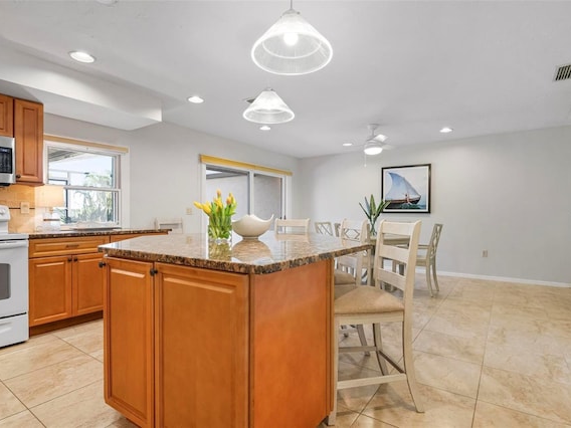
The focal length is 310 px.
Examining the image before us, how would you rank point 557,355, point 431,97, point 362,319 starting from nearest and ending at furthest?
point 362,319, point 557,355, point 431,97

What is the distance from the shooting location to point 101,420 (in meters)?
1.60

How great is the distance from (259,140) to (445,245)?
3.71 meters

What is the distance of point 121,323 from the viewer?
4.90 ft

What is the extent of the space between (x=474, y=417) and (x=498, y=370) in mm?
658

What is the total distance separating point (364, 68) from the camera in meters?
2.72

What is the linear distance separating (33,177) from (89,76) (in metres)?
1.05

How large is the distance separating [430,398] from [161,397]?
4.80 ft

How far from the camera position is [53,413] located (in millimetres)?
1659

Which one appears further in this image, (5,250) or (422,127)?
(422,127)

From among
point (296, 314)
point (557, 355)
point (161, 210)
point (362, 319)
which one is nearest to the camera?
point (296, 314)

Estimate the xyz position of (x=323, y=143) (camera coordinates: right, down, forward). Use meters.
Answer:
(0.68, -1.27, 5.60)

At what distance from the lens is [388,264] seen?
18.7 ft

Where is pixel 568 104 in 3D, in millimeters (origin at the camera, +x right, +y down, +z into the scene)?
(3309, -1275, 3647)

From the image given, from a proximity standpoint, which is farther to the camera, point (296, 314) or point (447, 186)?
point (447, 186)

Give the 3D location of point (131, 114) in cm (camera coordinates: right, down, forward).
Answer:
(-159, -103, 323)

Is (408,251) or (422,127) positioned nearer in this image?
(408,251)

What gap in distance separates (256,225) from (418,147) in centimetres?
458

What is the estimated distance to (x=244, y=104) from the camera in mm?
3644

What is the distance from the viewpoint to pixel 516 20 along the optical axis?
2071 mm

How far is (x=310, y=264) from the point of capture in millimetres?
1384

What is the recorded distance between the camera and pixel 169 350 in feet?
4.24

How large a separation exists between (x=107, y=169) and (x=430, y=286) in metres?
4.33
